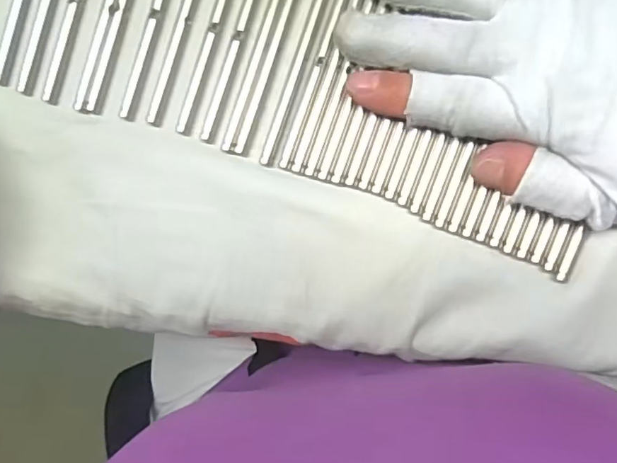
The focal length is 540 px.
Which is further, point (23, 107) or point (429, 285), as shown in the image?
point (23, 107)

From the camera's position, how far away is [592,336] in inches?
8.42

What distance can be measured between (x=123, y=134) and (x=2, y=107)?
6.1cm

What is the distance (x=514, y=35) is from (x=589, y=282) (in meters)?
0.10

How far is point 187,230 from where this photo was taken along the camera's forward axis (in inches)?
9.61

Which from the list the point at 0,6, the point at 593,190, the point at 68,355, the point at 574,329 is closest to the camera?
the point at 593,190

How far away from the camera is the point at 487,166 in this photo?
20.5cm

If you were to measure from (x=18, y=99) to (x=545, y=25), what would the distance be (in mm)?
226

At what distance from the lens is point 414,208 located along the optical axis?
0.23 metres

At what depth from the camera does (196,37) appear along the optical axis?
242 millimetres

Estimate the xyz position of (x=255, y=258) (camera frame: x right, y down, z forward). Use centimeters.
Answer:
(-2.3, 1.3, 24.0)

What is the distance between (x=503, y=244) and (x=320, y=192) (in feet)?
0.26

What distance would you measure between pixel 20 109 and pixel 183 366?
0.921 ft

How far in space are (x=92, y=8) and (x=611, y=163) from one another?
0.22 meters

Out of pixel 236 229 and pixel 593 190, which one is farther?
pixel 236 229

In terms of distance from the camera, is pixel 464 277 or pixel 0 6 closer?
pixel 464 277

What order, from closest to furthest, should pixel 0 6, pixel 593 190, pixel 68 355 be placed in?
pixel 593 190, pixel 0 6, pixel 68 355

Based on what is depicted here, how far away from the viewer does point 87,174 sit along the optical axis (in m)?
0.25

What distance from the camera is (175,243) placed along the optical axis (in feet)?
0.80

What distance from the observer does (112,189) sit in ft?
0.82

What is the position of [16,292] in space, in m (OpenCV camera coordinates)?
(-0.139, 0.030, 0.261)

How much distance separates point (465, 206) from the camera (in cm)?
22.2

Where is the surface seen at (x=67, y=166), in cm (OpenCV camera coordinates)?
(-11.1, -2.9, 25.4)
